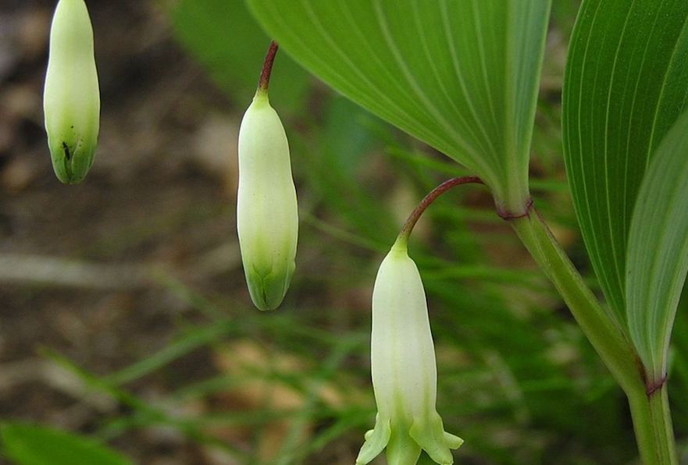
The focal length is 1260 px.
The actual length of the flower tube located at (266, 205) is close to 2 cm.
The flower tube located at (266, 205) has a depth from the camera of 11 cm.
